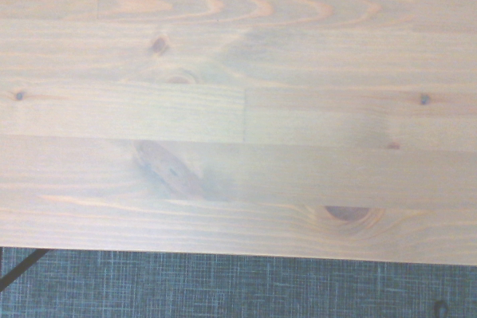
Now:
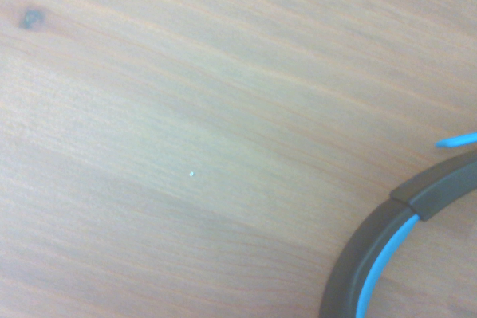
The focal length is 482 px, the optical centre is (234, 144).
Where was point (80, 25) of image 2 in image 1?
[435, 91]
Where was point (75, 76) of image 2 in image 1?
[441, 115]
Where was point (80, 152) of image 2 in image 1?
[457, 148]
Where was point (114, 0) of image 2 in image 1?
[445, 74]
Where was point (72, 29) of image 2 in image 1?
[432, 94]
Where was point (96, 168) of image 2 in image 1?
[466, 153]
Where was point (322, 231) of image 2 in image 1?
out of view
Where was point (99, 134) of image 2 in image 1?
[462, 137]
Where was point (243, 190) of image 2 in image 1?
out of view
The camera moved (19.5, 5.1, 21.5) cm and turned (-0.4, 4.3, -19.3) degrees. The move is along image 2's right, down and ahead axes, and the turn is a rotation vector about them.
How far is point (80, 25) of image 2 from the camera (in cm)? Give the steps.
In image 1: (435, 91)
Lens distortion: small
Without the rotation = (435, 91) rotated by (0.4, -4.3, 19.3) degrees = (401, 151)
Shift in x = 401 − 80 = 321 px
Pixels from centre = 401 − 234 = 167 px
Depth = (focal length × move right − pixels from centre × move ahead) / shift = (482 × 19.5 − 167 × 21.5) / 321 = (9399 − 3590.5) / 321 = 5808.5 / 321 = 18.1 cm
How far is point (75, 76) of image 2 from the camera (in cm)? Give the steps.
In image 1: (441, 115)
Lens distortion: small
Without the rotation = (441, 115) rotated by (0.4, -4.3, 19.3) degrees = (399, 175)
Shift in x = 399 − 75 = 324 px
Pixels from centre = 399 − 234 = 165 px
Depth = (focal length × move right − pixels from centre × move ahead) / shift = (482 × 19.5 − 165 × 21.5) / 324 = (9399 − 3547.5) / 324 = 5851.5 / 324 = 18.1 cm
